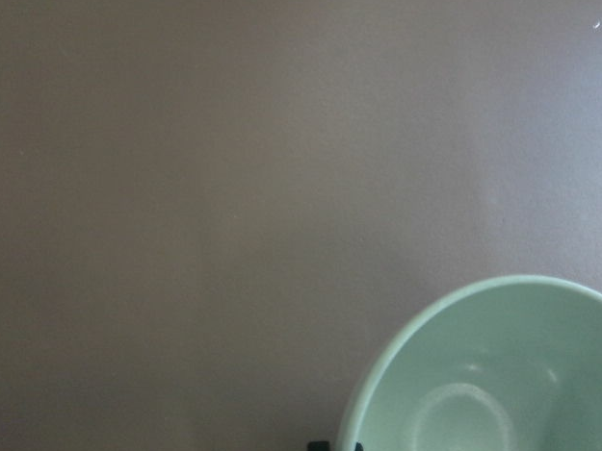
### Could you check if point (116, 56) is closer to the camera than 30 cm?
yes

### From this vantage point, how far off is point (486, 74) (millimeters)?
285 mm

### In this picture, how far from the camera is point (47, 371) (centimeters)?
18.9 cm

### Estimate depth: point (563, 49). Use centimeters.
30.9 cm

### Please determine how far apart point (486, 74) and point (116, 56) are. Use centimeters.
22.0 cm

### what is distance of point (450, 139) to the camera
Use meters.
0.265 m

